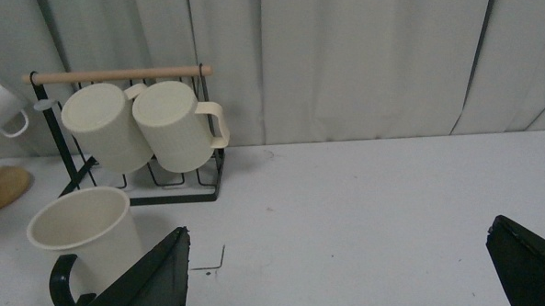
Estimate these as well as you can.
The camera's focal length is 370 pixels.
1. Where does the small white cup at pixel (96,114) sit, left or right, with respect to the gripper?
Left
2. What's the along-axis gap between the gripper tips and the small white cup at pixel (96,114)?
29.8 cm
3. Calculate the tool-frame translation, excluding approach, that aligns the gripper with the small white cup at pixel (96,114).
Left by 23.2 cm, down by 10.5 cm
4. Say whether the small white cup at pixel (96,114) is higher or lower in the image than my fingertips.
Higher
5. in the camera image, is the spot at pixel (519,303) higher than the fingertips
No
